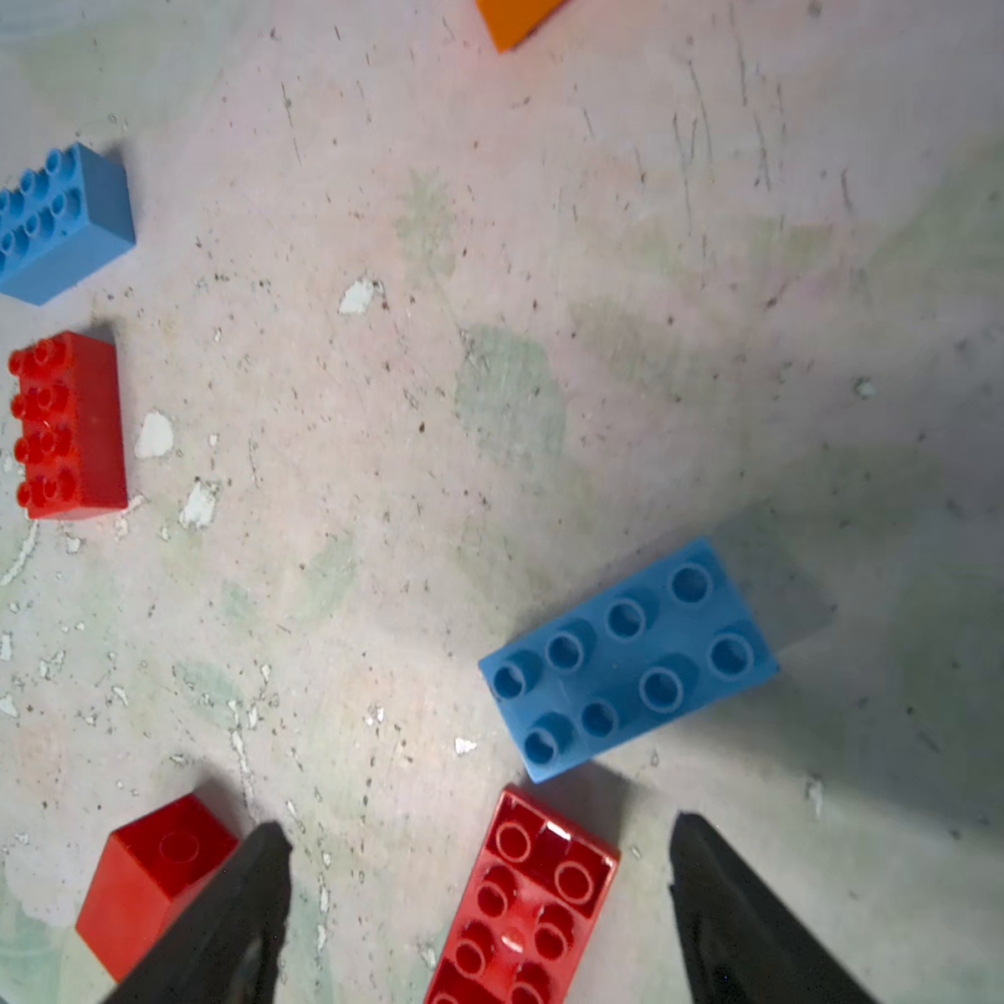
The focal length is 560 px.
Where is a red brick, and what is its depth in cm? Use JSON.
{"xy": [525, 905], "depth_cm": 14.1}
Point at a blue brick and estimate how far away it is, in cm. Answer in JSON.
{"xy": [626, 655], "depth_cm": 13.3}
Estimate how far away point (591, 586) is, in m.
0.15
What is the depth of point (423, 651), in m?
0.17
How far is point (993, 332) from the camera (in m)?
0.12
